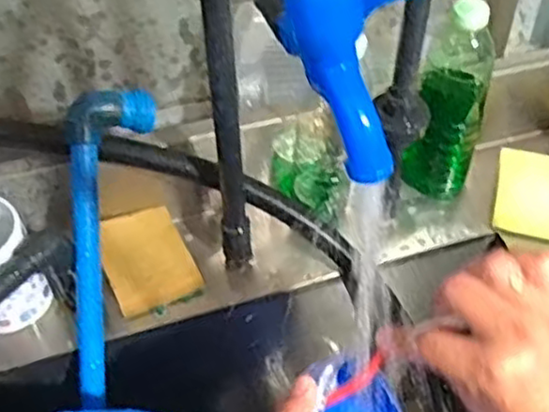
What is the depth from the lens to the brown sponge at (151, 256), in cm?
63.4
